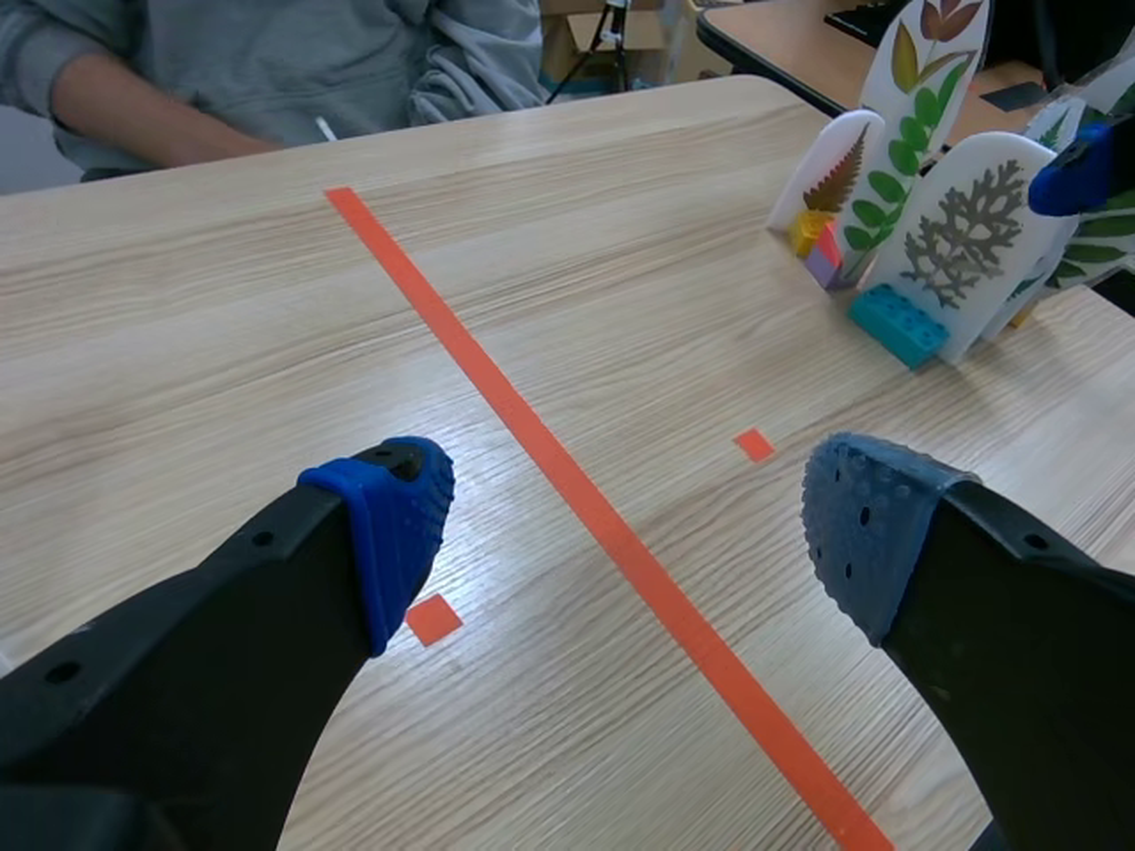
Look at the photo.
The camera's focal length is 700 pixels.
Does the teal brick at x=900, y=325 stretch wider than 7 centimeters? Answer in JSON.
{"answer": false}
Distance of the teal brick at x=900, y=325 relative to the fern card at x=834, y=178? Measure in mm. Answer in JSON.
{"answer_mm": 126}
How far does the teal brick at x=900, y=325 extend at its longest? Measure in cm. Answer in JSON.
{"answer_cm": 7.1}
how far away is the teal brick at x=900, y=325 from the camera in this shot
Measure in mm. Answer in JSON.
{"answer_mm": 496}
